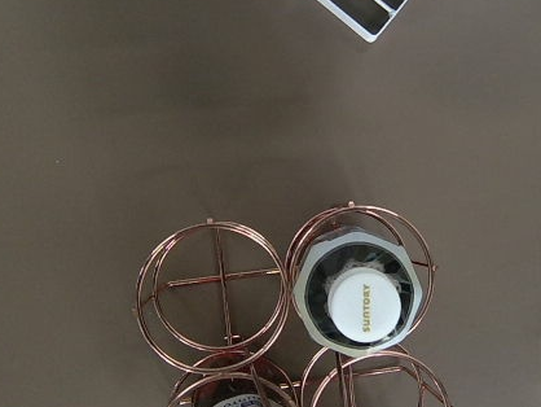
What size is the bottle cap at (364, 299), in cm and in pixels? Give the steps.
True size ≈ 3.1 cm
Edges: (364, 267), (364, 342)
Size in pixels = 342 - 267 = 75 px
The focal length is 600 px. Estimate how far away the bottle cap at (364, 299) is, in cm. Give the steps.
Depth = focal length · true size / size in pixels = 600 · 3.1 / 75 = 24.8 cm
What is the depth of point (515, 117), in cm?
49.1
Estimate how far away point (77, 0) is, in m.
0.448
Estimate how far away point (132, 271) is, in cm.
44.7
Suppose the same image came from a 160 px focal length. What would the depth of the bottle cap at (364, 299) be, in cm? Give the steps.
Depth = focal length · true size / size in pixels = 160 · 3.1 / 75 = 6.6 cm
